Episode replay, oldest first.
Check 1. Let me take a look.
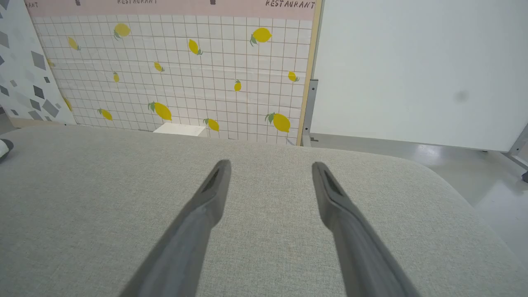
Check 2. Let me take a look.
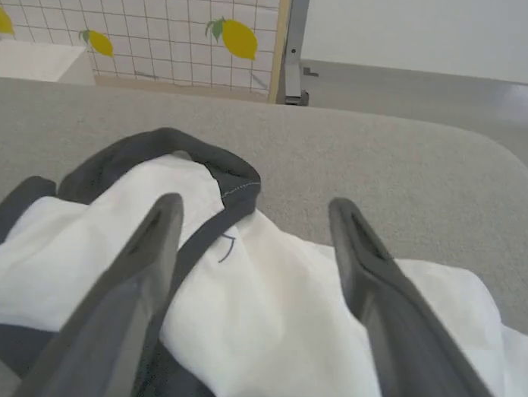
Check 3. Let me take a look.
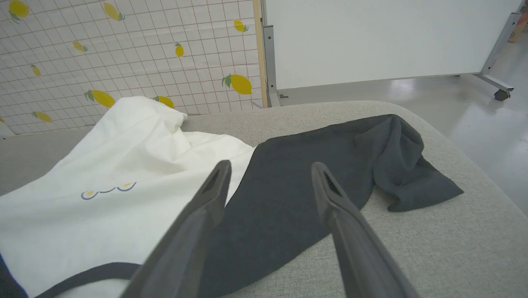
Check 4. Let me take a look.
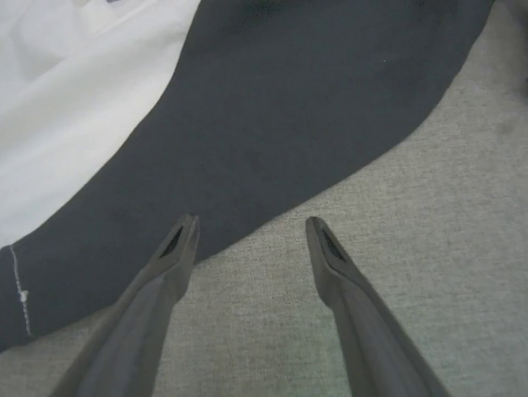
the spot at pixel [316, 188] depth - 14 cm
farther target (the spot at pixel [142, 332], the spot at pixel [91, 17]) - the spot at pixel [91, 17]
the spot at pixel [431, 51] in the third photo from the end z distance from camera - 99 cm
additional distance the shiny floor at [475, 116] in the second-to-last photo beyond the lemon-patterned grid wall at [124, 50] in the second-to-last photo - 17 cm
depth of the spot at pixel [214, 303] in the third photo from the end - 20 cm
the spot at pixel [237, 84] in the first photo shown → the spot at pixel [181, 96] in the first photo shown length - 28 cm
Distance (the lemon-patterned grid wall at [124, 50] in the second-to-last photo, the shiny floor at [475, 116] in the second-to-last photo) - 149 cm
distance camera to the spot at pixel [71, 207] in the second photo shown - 22 cm
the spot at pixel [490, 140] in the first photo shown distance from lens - 102 cm
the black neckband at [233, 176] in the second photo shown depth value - 26 cm
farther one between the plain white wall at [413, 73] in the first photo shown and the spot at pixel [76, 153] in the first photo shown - the plain white wall at [413, 73] in the first photo shown
